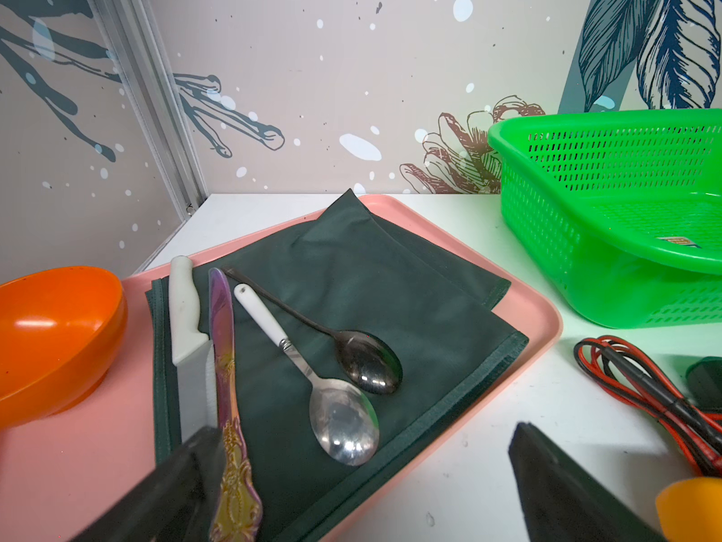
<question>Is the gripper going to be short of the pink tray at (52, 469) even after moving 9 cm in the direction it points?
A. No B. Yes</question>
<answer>A.</answer>
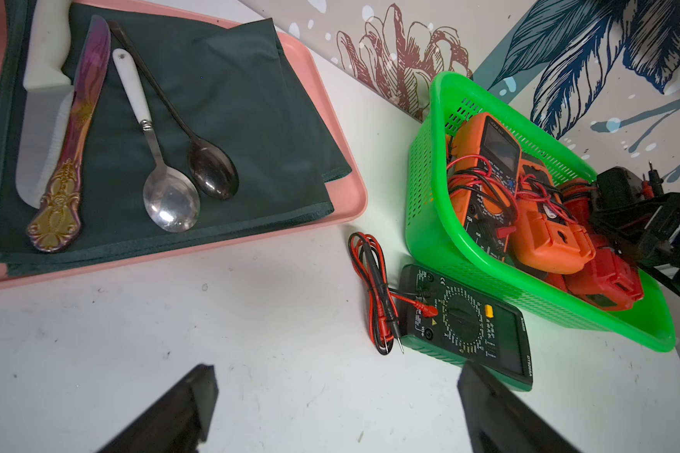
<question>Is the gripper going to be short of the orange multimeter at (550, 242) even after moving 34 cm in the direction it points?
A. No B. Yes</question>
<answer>A.</answer>
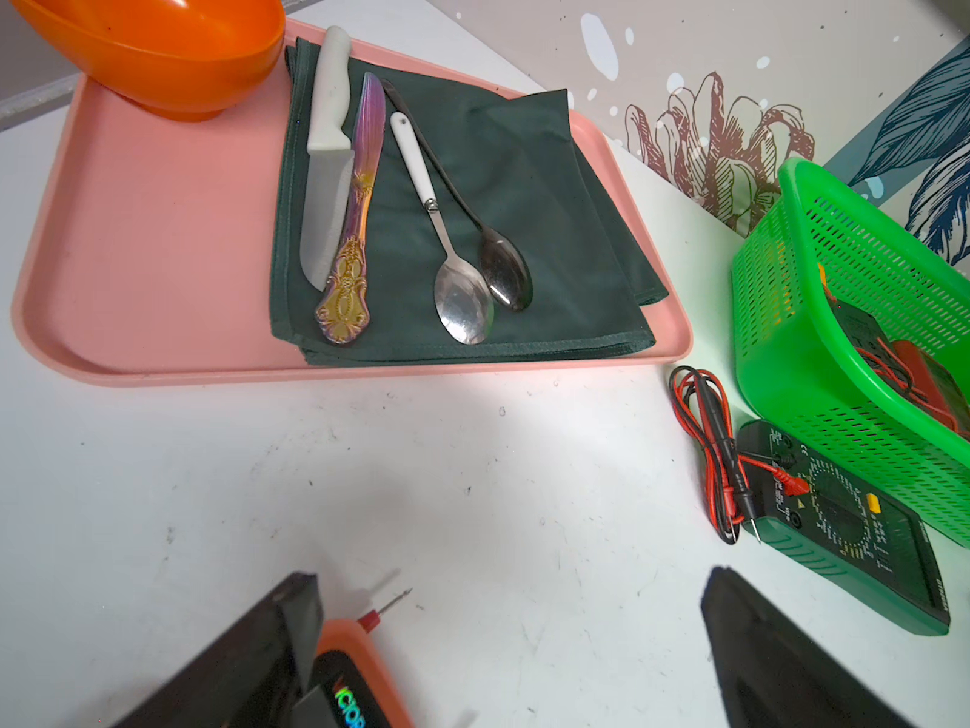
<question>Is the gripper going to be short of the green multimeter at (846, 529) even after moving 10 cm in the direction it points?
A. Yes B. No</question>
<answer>A.</answer>
